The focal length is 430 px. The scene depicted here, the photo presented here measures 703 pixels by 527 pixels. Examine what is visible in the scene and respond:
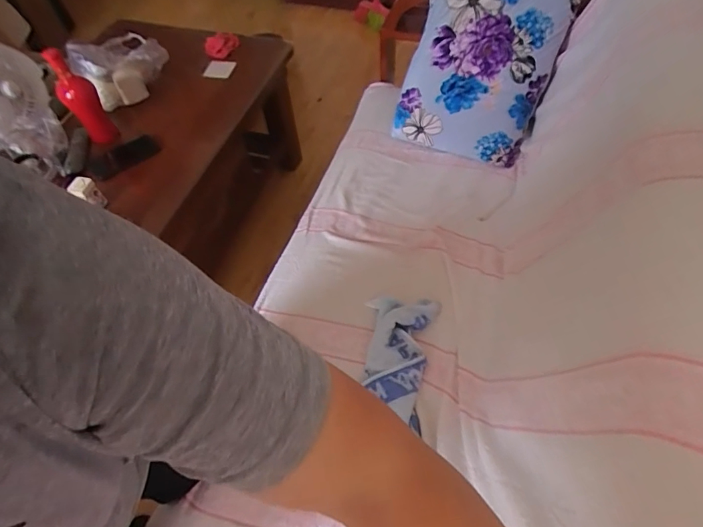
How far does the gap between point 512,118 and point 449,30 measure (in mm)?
286

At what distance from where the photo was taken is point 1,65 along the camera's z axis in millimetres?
1060

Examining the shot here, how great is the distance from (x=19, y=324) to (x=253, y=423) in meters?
0.100

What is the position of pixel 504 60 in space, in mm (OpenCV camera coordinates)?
(391, -518, 1088)

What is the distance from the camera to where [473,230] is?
3.458ft

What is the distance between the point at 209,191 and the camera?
4.127 ft

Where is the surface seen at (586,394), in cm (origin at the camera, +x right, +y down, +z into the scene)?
(26.0, 14.5, 47.1)

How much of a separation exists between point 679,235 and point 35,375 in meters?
0.634

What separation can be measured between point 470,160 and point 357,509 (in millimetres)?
1079

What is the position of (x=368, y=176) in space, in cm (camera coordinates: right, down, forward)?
(4.5, -23.8, 116.2)

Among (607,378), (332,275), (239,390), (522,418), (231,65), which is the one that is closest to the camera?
(239,390)

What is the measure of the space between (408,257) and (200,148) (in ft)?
2.320

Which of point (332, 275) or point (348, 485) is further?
point (332, 275)

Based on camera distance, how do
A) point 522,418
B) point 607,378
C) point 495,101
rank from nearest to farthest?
point 607,378, point 522,418, point 495,101

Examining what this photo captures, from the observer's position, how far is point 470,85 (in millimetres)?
1126

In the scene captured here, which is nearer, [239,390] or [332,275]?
[239,390]

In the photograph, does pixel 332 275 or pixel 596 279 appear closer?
pixel 596 279

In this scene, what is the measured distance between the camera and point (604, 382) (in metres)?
0.444

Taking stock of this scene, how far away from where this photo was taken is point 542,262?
2.543 ft

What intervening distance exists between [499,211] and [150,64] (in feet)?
3.430

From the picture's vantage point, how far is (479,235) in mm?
1040

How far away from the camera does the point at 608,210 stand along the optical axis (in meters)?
0.602

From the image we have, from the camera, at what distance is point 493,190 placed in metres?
1.104
